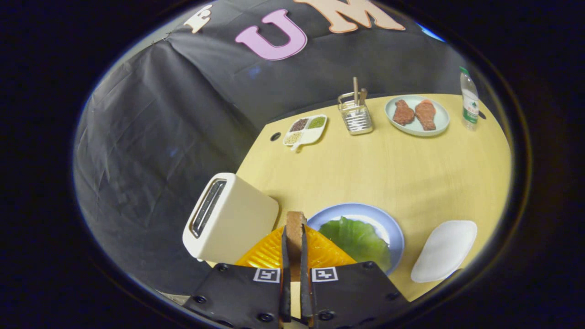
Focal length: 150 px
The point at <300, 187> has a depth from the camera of 0.38 m.
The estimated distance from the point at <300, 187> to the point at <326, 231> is 0.16 m.
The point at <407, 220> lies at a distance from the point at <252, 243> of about 0.31 m.
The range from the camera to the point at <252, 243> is 0.28 m.
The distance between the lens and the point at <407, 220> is 0.19 m.
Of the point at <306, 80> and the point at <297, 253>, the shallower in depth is the point at <297, 253>.
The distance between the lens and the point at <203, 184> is 0.68 m.
